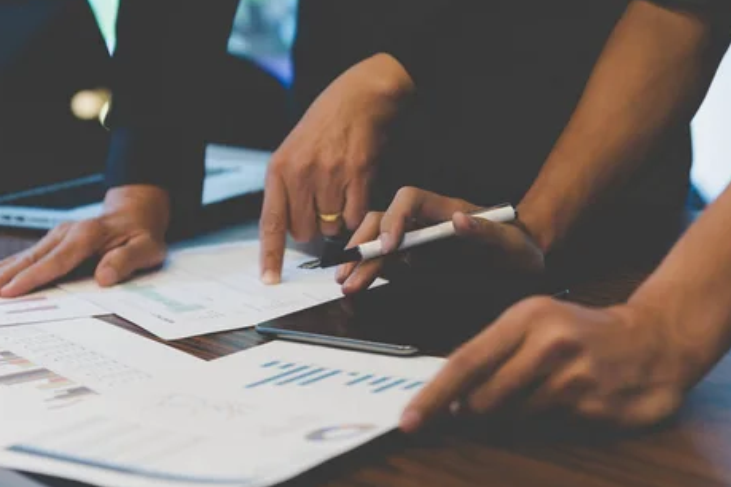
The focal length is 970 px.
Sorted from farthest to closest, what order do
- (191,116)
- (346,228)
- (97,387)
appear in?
(191,116), (346,228), (97,387)

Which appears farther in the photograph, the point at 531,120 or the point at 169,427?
the point at 531,120

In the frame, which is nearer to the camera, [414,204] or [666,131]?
[414,204]

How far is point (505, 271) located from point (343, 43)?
1.77 feet

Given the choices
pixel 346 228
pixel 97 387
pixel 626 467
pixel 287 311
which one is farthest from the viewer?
pixel 346 228

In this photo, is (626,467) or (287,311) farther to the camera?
(287,311)

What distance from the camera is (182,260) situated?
1113 millimetres

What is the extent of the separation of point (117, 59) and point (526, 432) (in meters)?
0.90

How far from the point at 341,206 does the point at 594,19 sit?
0.43 meters

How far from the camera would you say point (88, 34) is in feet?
5.03

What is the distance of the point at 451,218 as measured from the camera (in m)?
0.92

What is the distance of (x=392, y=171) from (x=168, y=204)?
0.97ft

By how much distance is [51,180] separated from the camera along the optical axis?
57.5 inches

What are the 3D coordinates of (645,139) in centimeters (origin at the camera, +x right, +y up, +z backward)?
(31, 11, -107)

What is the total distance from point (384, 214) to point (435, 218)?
0.19 ft

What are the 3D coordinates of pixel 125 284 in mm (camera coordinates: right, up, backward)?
(-248, -42, -1004)

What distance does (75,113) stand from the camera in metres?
1.50

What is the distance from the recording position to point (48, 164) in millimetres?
1457

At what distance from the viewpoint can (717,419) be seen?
0.64 meters

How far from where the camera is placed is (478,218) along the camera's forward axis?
0.89 meters

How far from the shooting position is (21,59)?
1439 millimetres

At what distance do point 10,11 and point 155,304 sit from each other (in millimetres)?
741

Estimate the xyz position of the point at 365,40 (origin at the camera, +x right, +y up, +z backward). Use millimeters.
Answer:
(0, 278, -1331)
